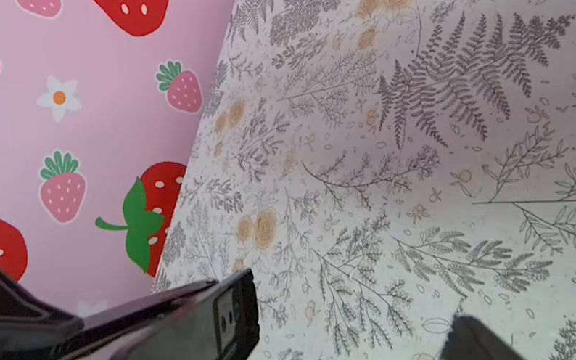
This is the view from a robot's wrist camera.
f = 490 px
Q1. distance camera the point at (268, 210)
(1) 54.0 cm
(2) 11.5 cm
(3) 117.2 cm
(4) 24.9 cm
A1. (1) 54.0 cm

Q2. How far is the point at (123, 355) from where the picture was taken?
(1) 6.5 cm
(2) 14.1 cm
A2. (2) 14.1 cm

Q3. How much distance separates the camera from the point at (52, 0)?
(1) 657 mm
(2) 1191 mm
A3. (1) 657 mm

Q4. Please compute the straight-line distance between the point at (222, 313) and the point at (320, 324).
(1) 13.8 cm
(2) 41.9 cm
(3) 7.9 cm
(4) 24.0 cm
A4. (4) 24.0 cm

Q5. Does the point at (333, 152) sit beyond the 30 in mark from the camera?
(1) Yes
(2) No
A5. (2) No

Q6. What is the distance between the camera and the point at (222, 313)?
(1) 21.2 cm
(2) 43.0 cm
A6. (1) 21.2 cm

